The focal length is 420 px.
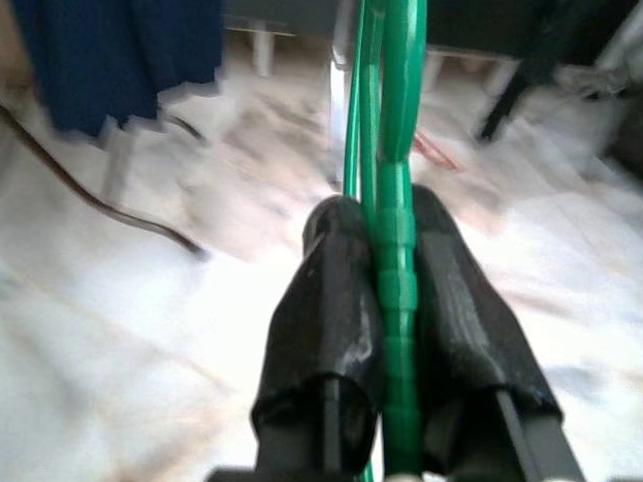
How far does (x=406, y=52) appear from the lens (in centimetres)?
6.7

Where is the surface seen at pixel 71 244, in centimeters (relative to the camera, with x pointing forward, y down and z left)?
(90.9, 0.7, 54.9)

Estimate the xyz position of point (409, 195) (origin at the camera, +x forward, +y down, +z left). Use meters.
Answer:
(0.072, -0.008, -0.015)

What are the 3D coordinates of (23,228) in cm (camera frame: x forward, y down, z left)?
(91.0, -2.7, 65.9)

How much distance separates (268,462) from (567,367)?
1059mm

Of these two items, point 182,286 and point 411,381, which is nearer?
point 411,381

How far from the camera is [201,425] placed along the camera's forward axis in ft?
2.389

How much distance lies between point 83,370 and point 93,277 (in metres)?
0.196

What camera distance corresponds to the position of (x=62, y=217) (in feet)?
3.116

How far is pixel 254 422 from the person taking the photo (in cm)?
6.5

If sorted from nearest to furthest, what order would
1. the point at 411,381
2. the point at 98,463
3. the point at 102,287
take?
the point at 411,381
the point at 98,463
the point at 102,287

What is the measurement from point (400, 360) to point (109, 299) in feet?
2.984

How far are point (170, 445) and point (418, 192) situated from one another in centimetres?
76.2

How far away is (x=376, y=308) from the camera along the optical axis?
0.200 ft

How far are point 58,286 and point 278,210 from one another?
52.5cm

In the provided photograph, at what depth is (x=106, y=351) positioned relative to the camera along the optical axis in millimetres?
792

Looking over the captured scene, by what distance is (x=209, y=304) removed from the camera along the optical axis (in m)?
0.878

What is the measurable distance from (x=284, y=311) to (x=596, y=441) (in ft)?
3.357

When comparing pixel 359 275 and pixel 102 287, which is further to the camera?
pixel 102 287

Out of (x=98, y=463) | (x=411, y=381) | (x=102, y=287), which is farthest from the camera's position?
(x=102, y=287)

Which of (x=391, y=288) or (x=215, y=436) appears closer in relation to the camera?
(x=391, y=288)

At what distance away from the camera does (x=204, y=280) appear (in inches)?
35.95

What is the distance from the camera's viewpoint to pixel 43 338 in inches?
31.30
